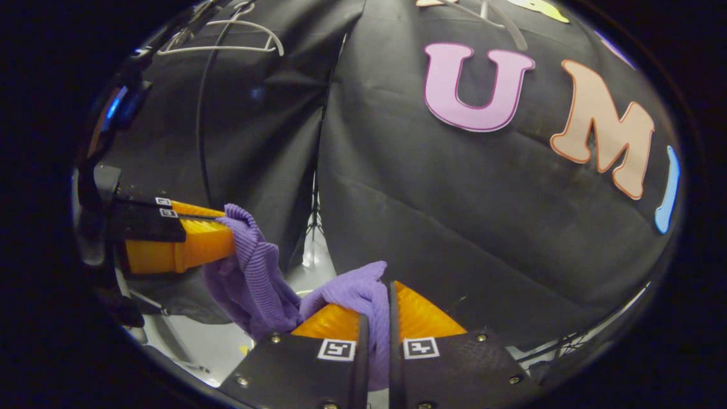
Query: At what distance from the camera does point (257, 127) appear? In centimeters, please. Use a full sentence.
Result: From the viewpoint of this photo, point (257, 127) is 57.8 cm away.
Query: Is distance camera to point (445, 190) smaller than 25 cm?
Result: no
Query: Could you work out the distance between point (257, 127) and point (232, 326)? In centimeters, please. Use a full sentence.
Result: From point (257, 127) to point (232, 326) it is 117.0 cm.
Query: Report the depth value at point (289, 63). In centimeters, please. Use a full sentence.
Result: The photo places point (289, 63) at a depth of 49.2 cm.
Query: Quick one: depth of point (469, 294)? In centimeters, please. Use a full sentence.
Result: The camera sees point (469, 294) at a depth of 51.5 cm.
Query: Could you check which is nearer to the camera, point (480, 289) or point (531, 288)? Use a full sentence.
Result: In the depth comparison of point (480, 289) and point (531, 288), the closer one is point (531, 288).
Query: What's the length of the vector from point (480, 289) to point (289, 63)? In centimeters, please. Use a full sentence.
Result: From point (480, 289) to point (289, 63) it is 103.5 cm.
